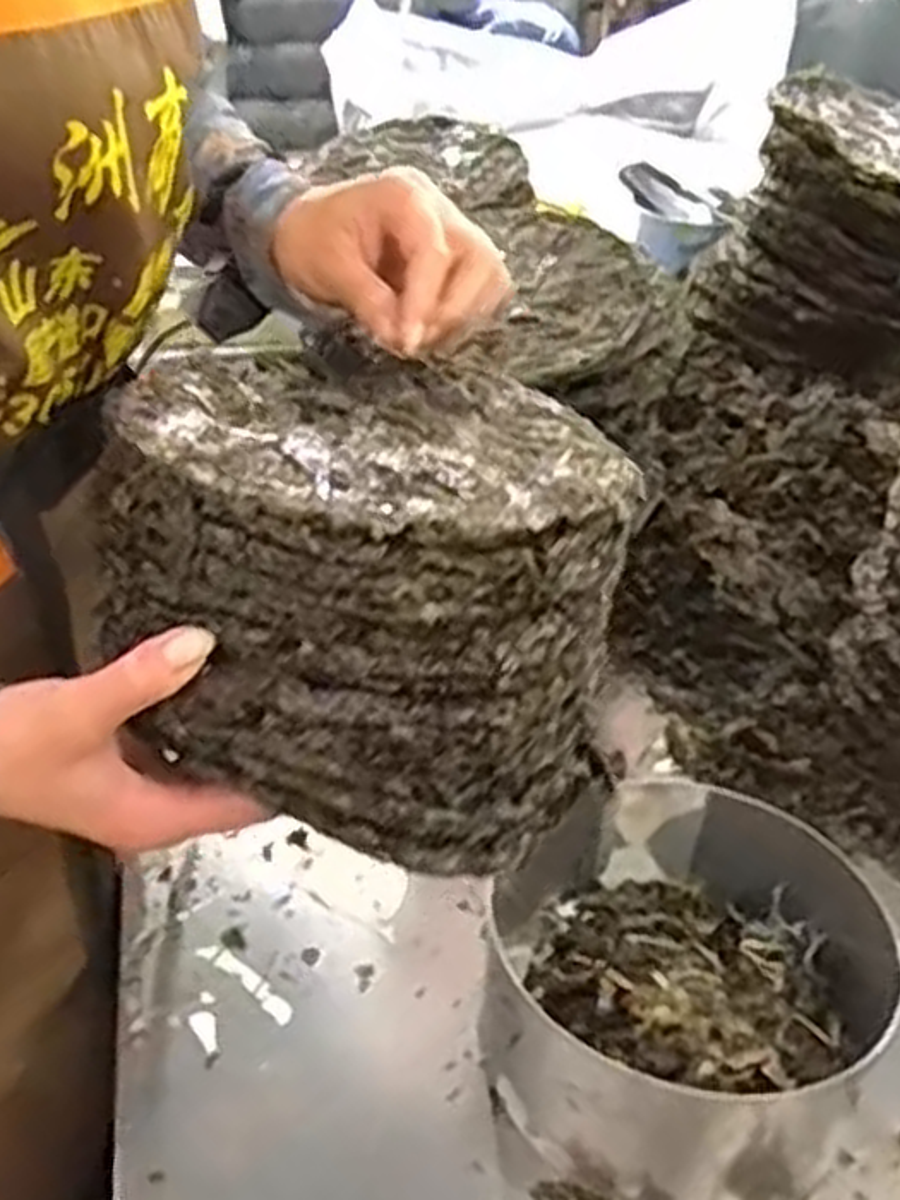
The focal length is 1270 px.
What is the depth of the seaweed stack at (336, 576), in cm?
48.9
